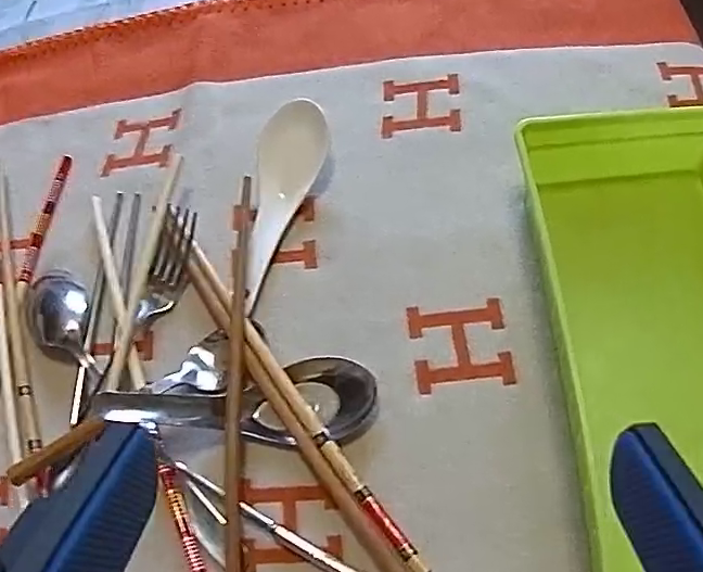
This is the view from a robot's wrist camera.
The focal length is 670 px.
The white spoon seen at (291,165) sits 0.36 m from the camera.
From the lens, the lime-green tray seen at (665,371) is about 0.29 m away.
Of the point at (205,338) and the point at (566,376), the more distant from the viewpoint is the point at (205,338).
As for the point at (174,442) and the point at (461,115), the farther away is the point at (461,115).
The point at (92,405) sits 0.31 m from the camera.
